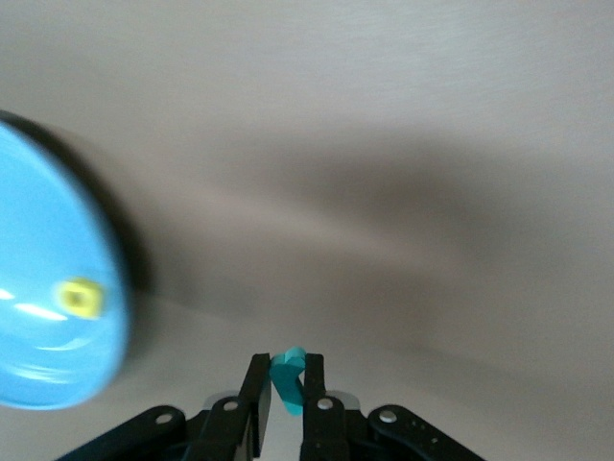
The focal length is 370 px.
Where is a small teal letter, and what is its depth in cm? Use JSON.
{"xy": [289, 380], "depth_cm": 14.7}
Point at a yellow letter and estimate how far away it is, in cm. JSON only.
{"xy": [81, 297], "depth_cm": 22.7}
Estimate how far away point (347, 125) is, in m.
0.167
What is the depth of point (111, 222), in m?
0.215
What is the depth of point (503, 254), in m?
0.171
